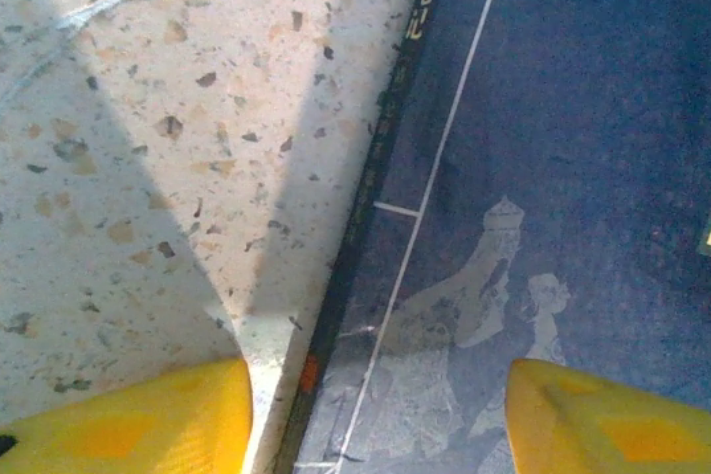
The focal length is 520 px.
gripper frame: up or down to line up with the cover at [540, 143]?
The gripper should go up.
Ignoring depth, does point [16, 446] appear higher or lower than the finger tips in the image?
In the image, point [16, 446] appears lower than the finger tips.
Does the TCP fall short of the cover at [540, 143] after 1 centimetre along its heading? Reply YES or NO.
YES.
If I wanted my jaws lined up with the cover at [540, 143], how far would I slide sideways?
3.1 centimetres right, roughly.
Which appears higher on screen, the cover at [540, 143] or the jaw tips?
The cover at [540, 143] is higher in the picture.
